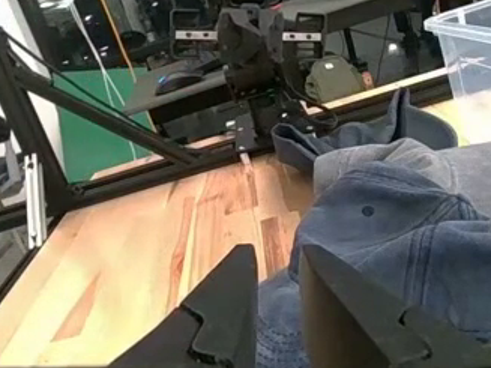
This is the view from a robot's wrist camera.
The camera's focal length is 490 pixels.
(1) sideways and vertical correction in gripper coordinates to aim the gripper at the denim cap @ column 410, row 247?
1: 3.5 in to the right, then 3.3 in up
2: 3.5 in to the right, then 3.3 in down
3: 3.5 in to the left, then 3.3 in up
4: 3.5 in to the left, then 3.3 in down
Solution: 2
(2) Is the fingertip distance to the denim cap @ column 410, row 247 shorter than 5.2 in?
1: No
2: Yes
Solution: 1
